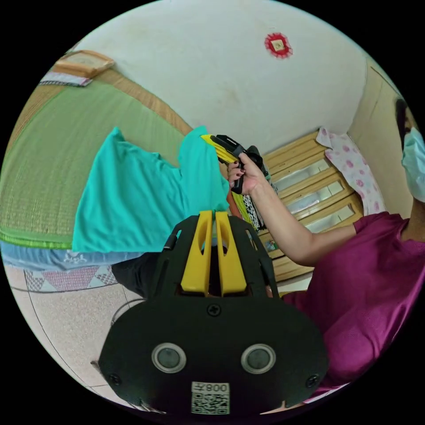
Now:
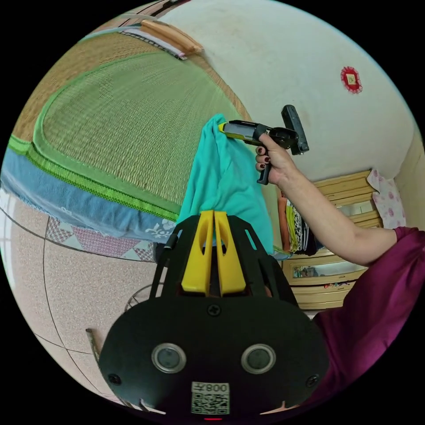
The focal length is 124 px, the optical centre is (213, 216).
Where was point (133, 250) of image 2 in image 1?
[95, 277]
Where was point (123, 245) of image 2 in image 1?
[85, 275]
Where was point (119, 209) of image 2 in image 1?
[40, 250]
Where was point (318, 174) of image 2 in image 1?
[264, 147]
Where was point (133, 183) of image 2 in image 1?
[39, 230]
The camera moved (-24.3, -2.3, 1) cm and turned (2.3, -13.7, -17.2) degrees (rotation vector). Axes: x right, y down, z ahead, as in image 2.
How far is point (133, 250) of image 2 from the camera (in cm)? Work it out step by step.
Match in image 1: (95, 277)
Lens distortion: too large to triangulate
Estimated depth ≈ 83.9 cm
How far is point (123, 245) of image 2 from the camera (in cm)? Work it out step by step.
Match in image 1: (85, 275)
Lens distortion: too large to triangulate
Estimated depth ≈ 78.0 cm
